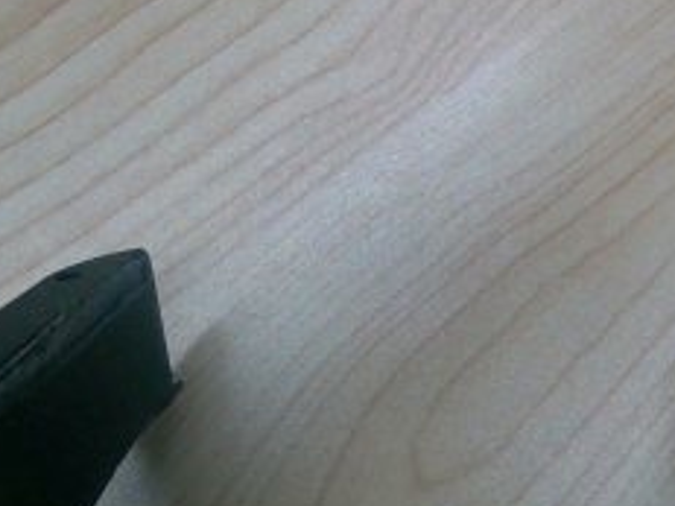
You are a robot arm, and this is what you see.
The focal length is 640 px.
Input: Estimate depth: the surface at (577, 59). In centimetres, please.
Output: 11.6 centimetres
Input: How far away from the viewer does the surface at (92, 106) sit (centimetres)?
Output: 12.5 centimetres
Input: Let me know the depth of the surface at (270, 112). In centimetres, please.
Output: 11.9 centimetres
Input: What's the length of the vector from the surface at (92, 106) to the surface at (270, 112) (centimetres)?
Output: 3.3 centimetres
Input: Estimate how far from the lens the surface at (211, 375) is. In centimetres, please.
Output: 10.0 centimetres
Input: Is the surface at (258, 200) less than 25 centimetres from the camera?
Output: Yep
